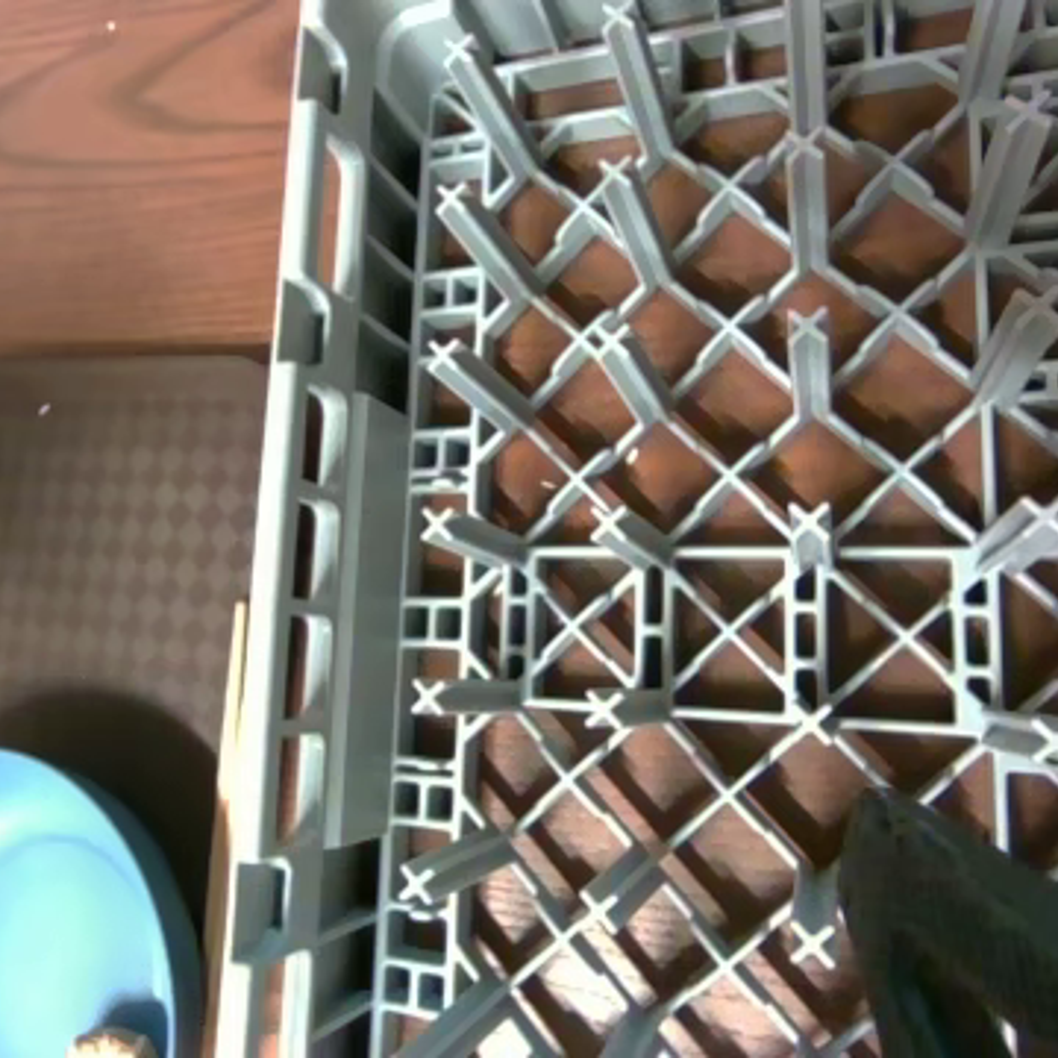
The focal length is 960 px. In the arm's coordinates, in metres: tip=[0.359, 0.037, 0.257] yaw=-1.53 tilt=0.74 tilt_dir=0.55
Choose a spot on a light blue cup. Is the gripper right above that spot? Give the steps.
Light blue cup: pixel (74, 938)
Where the gripper would land: (712, 767)
Error right in the picture ≈ -0.276 m
Error up in the picture ≈ -0.082 m
Picture right, in the arm's axes = (cos(yaw), sin(yaw)) = (cos(-1.53), sin(-1.53)) = (0.041, -0.999)
Picture up, in the arm's axes = (-sin(yaw), cos(yaw)) = (0.999, 0.041)
Move = error right × picture right + error up × picture up = -0.276 × (0.041, -0.999) + (-0.082) × (0.999, 0.041) = (-0.093, 0.272) m
New position = tip + move = (0.359, 0.037) + (-0.093, 0.272) = (0.266, 0.309) m
Length of the move = √((-0.093)² + 0.272²) = 0.287 m
Lined up (within 0.02 m)? 0.287 ≥ 0.02, so no
